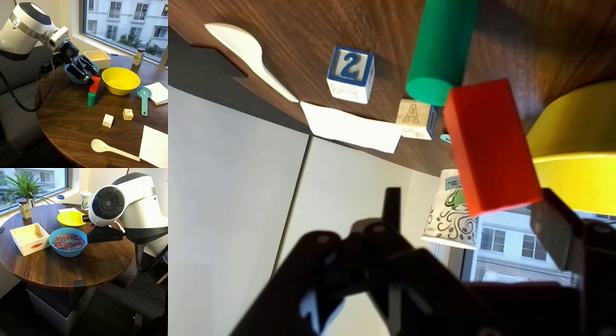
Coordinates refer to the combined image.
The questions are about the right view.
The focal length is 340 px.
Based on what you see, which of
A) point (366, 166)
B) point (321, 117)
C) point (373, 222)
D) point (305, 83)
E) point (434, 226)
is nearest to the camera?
point (373, 222)

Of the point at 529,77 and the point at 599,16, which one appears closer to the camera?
the point at 599,16

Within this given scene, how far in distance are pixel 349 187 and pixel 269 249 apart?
0.485 metres

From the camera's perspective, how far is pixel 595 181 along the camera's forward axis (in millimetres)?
321

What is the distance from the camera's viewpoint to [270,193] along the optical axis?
164.6 centimetres

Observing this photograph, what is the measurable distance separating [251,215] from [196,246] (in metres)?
0.245

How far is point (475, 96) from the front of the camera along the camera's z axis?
0.522 feet

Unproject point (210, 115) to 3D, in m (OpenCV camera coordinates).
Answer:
(-0.783, -0.224, 1.507)

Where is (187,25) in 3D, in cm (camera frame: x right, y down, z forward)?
(-16.6, -11.6, 28.5)

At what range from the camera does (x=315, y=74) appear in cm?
32.2

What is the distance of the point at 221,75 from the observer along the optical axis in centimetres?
124.7

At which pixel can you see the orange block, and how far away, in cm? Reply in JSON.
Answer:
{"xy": [493, 148], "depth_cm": 15.3}

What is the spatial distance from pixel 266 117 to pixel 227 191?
15.00 inches

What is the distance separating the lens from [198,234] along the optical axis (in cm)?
149.2

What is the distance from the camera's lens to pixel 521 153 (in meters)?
0.152

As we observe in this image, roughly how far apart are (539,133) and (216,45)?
11.11 inches

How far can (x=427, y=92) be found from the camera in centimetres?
17.8

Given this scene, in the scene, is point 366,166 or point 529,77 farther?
point 366,166
